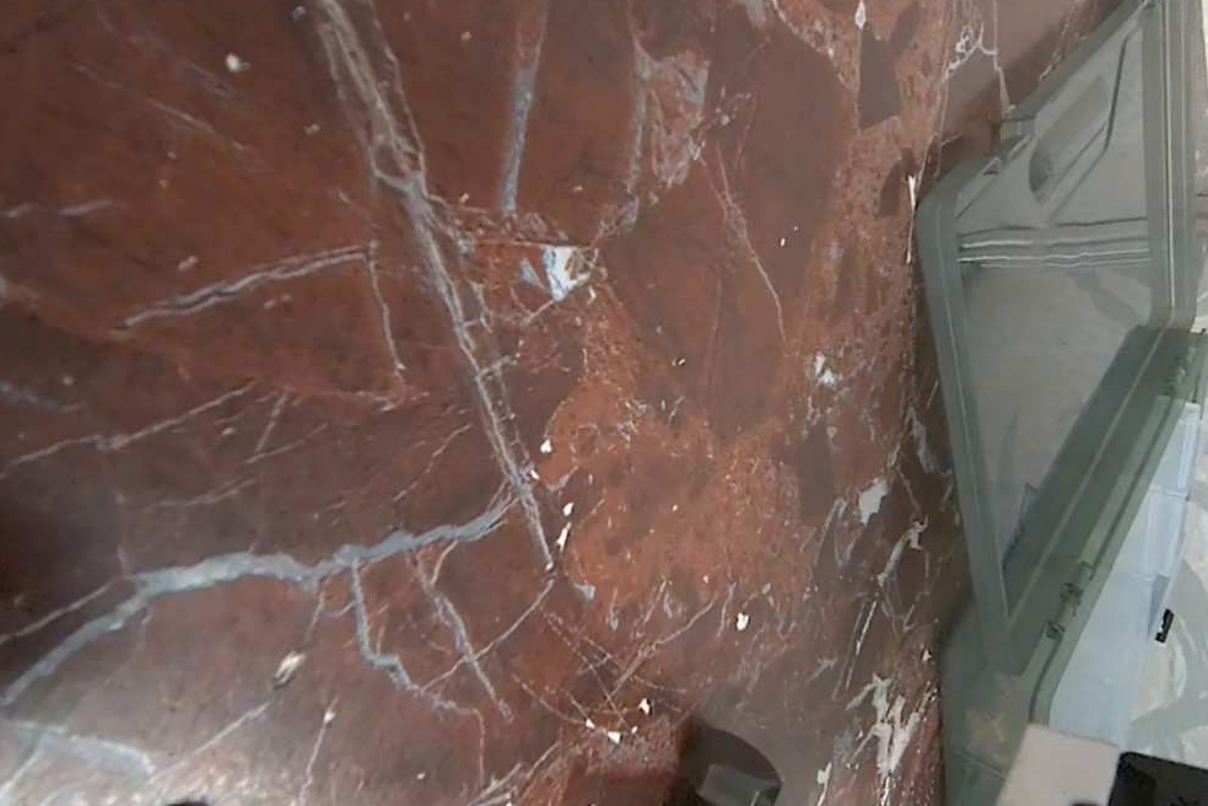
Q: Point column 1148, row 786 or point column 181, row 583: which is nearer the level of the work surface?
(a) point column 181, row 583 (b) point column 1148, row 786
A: (a) point column 181, row 583
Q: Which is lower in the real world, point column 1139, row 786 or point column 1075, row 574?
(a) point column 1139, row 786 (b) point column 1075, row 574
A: (b) point column 1075, row 574
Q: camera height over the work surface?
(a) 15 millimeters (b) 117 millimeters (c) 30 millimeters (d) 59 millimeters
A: (b) 117 millimeters
